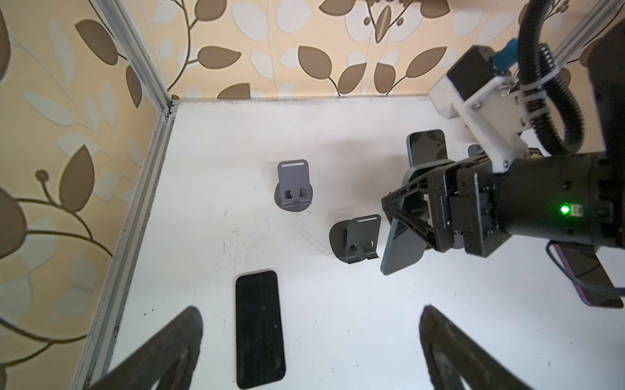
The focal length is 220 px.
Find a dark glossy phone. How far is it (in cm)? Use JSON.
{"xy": [261, 366], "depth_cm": 31.9}
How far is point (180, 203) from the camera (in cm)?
44.9
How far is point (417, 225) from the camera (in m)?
0.21
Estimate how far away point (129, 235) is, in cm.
43.7
